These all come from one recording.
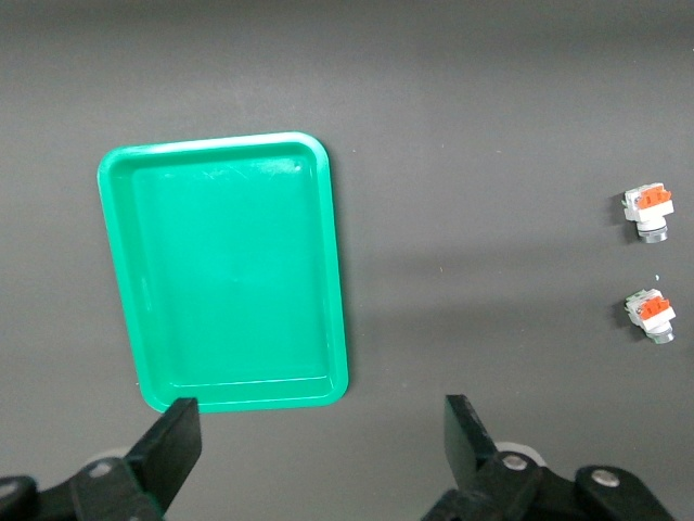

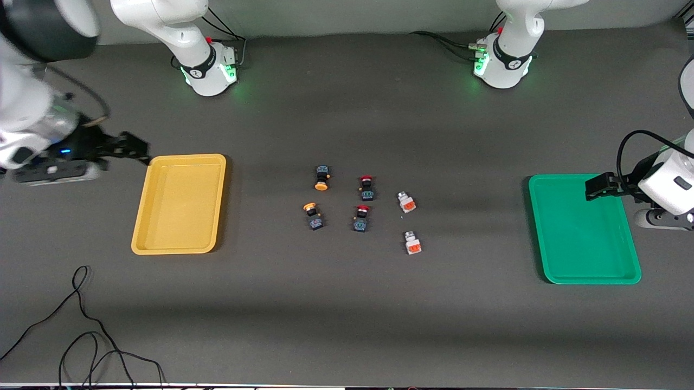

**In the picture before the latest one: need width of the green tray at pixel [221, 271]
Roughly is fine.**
Around 266 mm.

